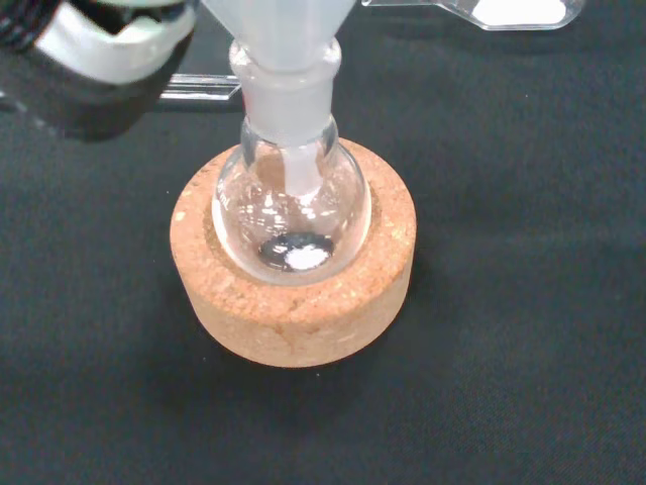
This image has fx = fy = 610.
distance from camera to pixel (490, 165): 0.247m
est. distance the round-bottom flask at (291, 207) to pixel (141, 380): 0.074m
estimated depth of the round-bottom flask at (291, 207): 0.175m
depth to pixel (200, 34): 0.299m
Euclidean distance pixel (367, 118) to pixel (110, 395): 0.150m
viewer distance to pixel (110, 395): 0.191m
